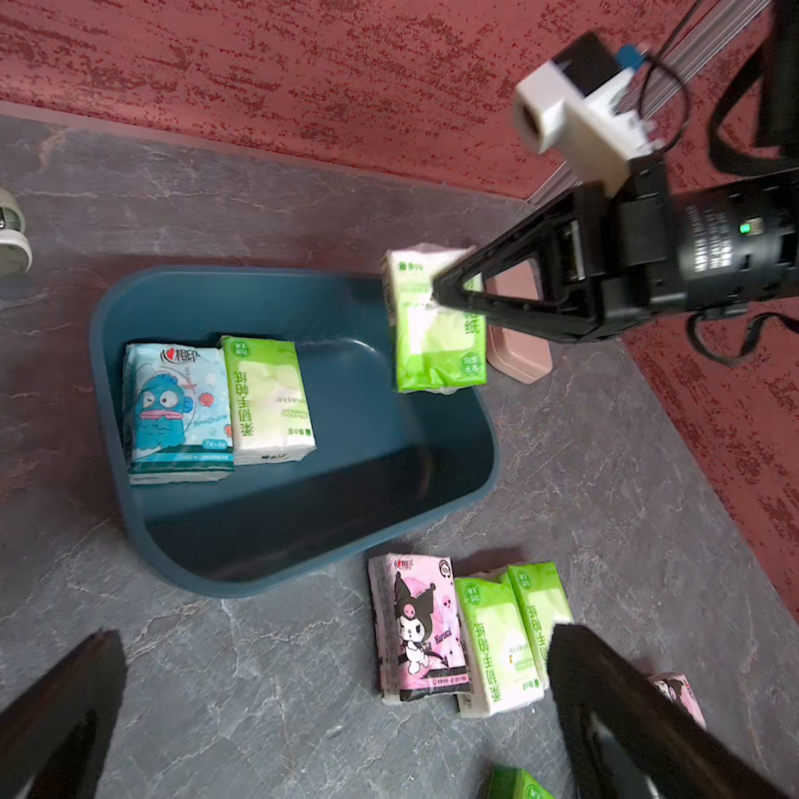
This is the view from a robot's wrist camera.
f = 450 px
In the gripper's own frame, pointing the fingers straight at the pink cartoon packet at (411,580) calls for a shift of 1.8 in right and 5.1 in down.
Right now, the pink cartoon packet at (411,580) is 7.6 in from the gripper tips.
